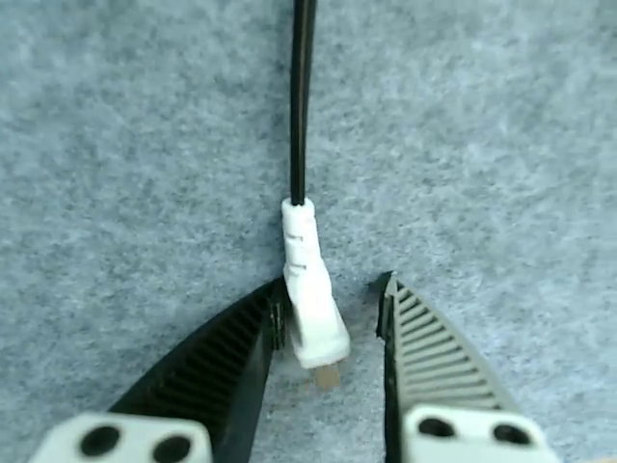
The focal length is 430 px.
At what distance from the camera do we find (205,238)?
10.8 cm

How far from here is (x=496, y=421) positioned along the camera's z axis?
0.077 meters

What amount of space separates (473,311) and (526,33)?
80 mm

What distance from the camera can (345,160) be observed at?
0.102m

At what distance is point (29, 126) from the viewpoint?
0.088m

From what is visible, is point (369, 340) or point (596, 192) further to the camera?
point (369, 340)

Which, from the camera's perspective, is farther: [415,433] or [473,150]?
[473,150]

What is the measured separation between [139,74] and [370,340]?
0.098 metres

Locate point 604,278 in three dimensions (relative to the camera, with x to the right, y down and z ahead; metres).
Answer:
(0.093, 0.015, 0.136)

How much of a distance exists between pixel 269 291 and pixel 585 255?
0.308ft

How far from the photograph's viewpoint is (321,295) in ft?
0.382

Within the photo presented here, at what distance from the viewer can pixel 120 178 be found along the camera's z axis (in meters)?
0.097

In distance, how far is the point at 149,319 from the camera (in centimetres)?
12.0

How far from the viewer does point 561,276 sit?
133 mm

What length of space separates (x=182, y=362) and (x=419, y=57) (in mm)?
81

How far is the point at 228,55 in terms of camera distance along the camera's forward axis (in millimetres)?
86

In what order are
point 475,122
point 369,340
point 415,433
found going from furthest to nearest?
1. point 369,340
2. point 475,122
3. point 415,433

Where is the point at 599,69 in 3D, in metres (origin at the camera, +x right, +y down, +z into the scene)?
(0.066, -0.036, 0.098)

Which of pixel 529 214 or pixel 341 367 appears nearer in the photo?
pixel 529 214

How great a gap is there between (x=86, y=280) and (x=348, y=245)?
6.8cm

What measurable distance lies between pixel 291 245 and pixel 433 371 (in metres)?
0.044

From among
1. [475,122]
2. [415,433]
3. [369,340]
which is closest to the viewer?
[415,433]

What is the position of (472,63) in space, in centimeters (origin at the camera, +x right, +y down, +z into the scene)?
(3.5, -3.6, 9.4)
